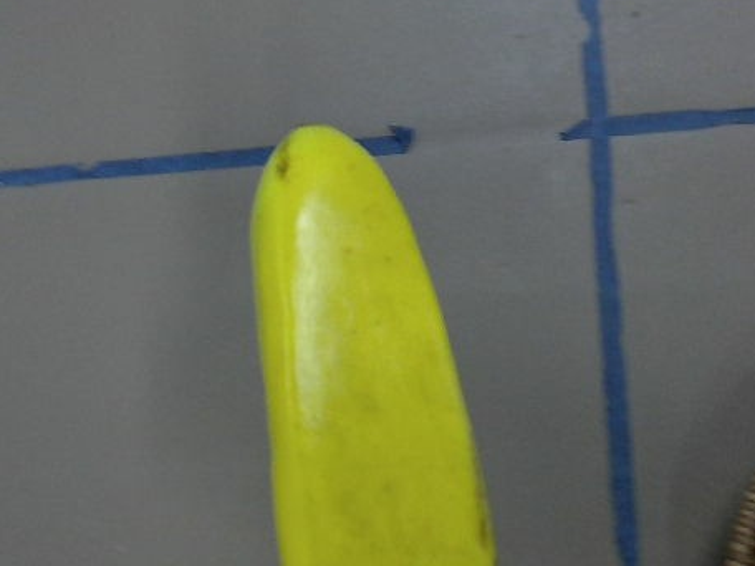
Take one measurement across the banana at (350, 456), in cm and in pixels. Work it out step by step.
Actual size ≈ 3.4 cm
Opposite edges: (272, 464), (473, 445)
Apparent size = sqrt((473 - 272)^2 + (464 - 445)^2) = 202 px
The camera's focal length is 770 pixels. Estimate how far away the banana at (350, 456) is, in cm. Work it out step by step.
Depth = focal length * actual size / apparent size = 770 * 3.4 / 202 = 13.0 cm
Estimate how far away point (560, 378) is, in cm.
34.7
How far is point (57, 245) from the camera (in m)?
0.412
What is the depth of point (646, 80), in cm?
36.3
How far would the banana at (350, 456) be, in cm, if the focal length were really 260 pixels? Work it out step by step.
Depth = focal length * actual size / apparent size = 260 * 3.4 / 202 = 4.4 cm
